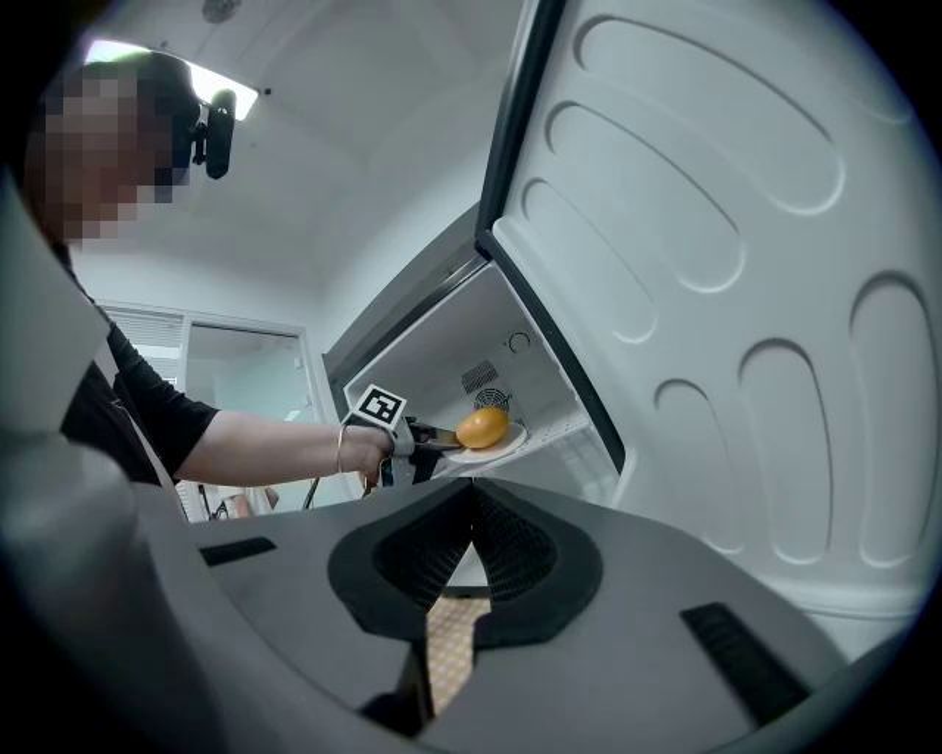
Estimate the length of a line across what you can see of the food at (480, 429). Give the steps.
Real size ~ 8.9 cm
Edges: (460, 440), (507, 416)
Size in the image = sqrt((507 - 460)**2 + (440 - 416)**2) = 53 px
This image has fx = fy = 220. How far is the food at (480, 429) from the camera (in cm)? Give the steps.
Depth = focal length * real size / size in the image = 220 * 8.9 / 53 = 36.9 cm
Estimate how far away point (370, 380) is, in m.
0.418
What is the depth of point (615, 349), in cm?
13.5
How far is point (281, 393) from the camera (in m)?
1.387
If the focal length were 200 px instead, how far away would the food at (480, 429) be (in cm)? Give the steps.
Depth = focal length * real size / size in the image = 200 * 8.9 / 53 = 33.6 cm
